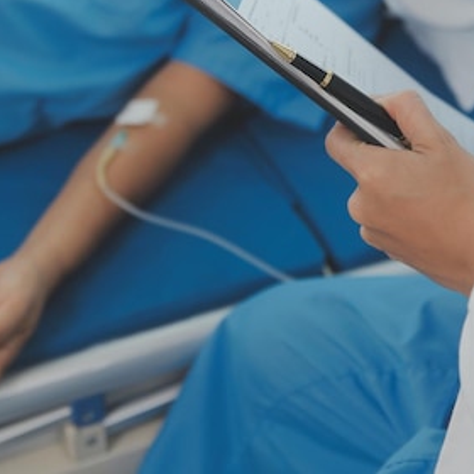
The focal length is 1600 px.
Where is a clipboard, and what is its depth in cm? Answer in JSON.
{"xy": [222, 2], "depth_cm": 113.4}
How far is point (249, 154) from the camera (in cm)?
176.2
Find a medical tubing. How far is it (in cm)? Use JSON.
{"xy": [170, 220], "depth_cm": 165.6}
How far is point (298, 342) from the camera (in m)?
1.441
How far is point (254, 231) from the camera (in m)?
1.657
